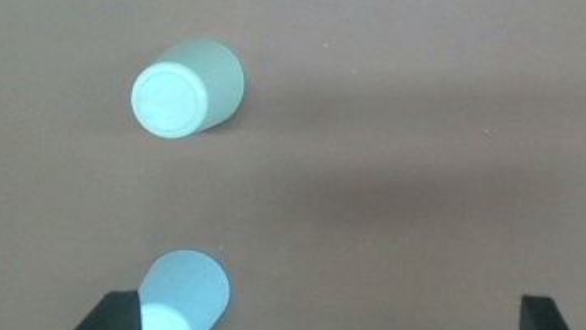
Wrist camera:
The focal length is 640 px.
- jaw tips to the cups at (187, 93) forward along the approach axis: 300 millimeters.
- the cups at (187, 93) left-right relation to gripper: Left.
